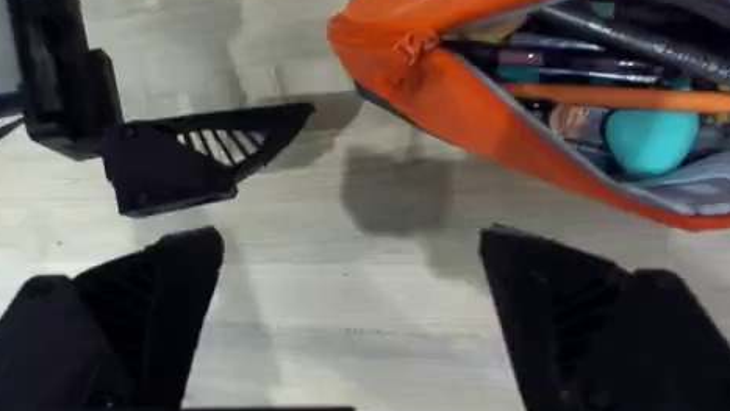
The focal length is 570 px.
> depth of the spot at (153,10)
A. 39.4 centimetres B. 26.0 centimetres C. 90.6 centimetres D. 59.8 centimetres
A
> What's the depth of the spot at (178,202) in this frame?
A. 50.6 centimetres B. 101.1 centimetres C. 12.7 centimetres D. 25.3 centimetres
D
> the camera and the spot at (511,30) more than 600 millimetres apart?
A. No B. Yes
A
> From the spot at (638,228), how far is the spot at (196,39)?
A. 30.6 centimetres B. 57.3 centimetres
A
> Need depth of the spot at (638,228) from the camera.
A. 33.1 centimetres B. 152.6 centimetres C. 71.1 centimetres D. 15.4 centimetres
A
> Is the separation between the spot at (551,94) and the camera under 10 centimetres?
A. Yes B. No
B
